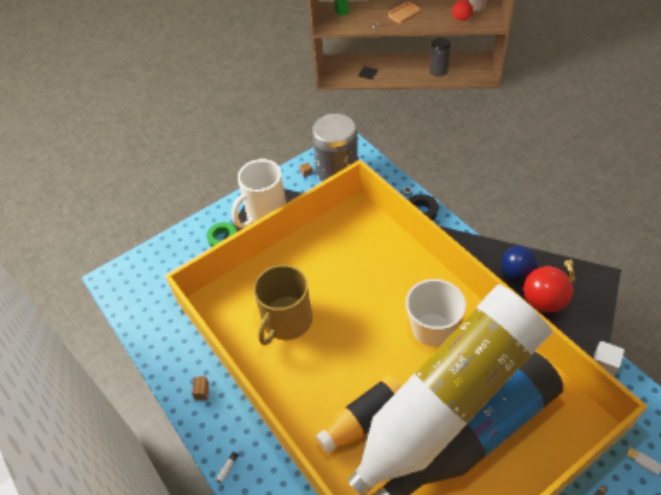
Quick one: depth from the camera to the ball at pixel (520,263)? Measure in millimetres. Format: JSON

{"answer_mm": 1034}

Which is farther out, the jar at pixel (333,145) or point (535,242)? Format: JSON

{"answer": "point (535,242)"}

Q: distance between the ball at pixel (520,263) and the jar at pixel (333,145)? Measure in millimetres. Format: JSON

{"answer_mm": 376}

